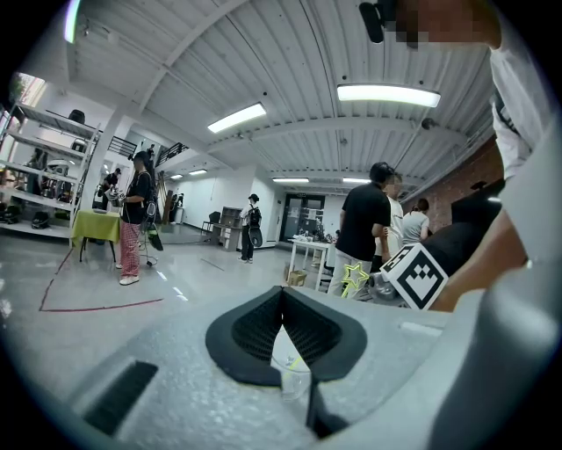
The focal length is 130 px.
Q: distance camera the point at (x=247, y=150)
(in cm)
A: About 343.0 cm from the camera.
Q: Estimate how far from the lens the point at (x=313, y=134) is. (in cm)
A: Roughly 247.7 cm from the viewpoint.
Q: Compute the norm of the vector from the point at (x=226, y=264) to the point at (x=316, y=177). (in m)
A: 3.599 m
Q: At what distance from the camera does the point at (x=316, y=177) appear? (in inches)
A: Depth: 159.4 in.
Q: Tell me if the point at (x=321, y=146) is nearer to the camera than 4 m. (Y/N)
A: Y.
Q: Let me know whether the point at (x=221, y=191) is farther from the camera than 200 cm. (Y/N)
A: Y.
